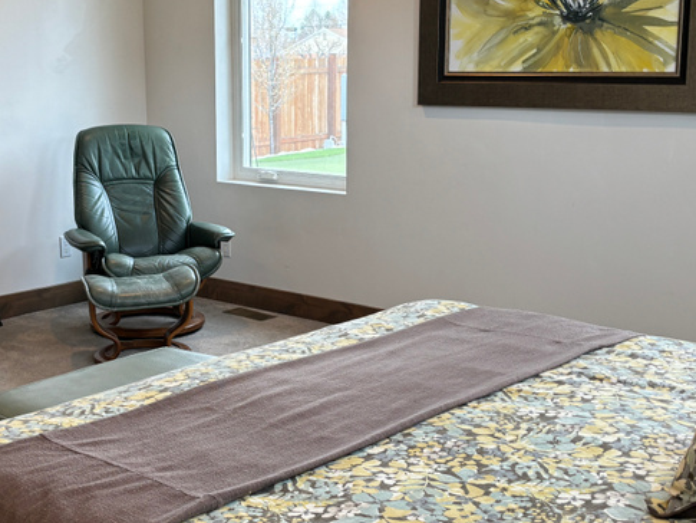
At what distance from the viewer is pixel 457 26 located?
4761 millimetres

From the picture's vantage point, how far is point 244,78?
226 inches

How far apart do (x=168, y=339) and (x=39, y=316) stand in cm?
100

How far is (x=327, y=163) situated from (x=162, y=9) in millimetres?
1339

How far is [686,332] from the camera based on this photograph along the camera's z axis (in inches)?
172

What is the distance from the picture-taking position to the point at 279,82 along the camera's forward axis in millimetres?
5613

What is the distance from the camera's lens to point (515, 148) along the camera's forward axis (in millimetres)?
4690

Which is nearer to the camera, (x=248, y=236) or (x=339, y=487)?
(x=339, y=487)

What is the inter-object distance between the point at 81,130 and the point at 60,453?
3.88 meters

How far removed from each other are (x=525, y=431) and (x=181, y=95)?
160 inches

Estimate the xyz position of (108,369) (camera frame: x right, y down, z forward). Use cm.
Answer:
(-70, 32, 310)

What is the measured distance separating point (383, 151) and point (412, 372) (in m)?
2.61

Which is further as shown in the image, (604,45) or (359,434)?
(604,45)

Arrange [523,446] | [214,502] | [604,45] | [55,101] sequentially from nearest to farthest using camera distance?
1. [214,502]
2. [523,446]
3. [604,45]
4. [55,101]

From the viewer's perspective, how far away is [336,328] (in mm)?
3103

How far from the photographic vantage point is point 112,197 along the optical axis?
5233 millimetres

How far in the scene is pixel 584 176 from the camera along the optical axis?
452 centimetres

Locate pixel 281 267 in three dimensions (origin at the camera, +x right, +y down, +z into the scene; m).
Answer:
(-0.35, 0.03, 5.63)

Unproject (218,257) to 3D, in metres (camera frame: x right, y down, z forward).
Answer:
(-0.61, -0.02, 5.03)

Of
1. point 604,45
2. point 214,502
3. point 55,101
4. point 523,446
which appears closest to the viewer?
point 214,502

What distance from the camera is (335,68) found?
17.5 ft

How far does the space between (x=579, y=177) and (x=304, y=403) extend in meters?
2.50

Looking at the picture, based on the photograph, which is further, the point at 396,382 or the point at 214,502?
the point at 396,382
